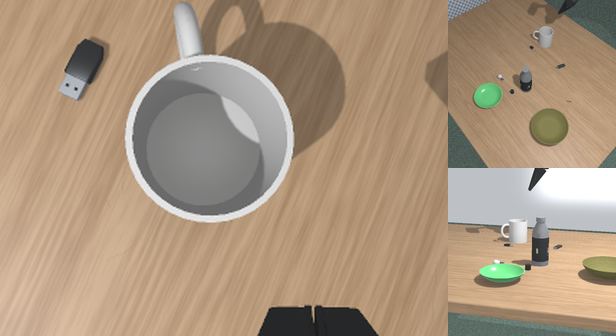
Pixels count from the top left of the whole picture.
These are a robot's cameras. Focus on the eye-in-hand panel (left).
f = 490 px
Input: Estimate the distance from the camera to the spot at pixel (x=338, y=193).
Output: 314mm or so.
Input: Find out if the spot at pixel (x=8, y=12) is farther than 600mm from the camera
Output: no
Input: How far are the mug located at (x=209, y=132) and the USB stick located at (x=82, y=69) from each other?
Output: That's roughly 82mm.
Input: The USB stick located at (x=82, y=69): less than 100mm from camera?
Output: no
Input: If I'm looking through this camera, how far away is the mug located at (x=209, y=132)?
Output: The camera is 304mm from the mug located at (x=209, y=132).
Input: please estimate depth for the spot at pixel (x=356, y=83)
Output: Depth: 316mm.
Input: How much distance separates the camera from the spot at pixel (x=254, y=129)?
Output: Roughly 306mm.
